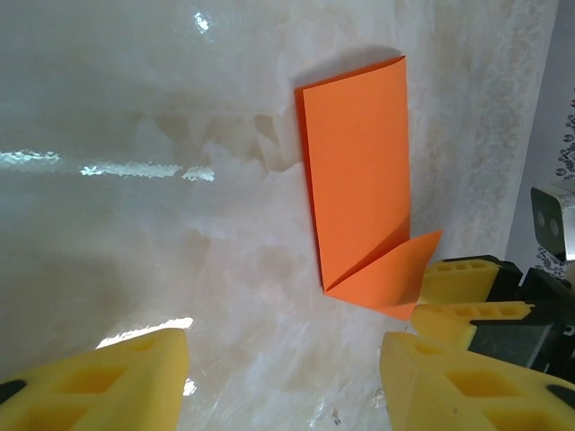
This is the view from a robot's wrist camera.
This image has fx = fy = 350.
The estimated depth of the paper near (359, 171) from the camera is one hundred seventy-eight millimetres.
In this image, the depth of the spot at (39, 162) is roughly seventy-seven millimetres.
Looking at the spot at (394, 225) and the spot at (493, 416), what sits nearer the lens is the spot at (493, 416).
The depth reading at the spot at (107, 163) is eighty-eight millimetres.
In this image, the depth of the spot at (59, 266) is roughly eighty-four millimetres.
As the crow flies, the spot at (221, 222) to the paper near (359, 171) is eighty-eight millimetres.
